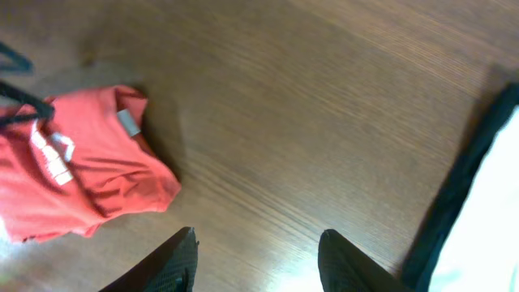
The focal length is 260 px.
[request] Forward distance along the gripper's pointing direction, fingertips to the fabric at (83, 174)? Measure in centimeters.
[reply] approximately 20.4 cm
[request] left or right of the gripper, the fabric at (83, 174)?
[reply] left
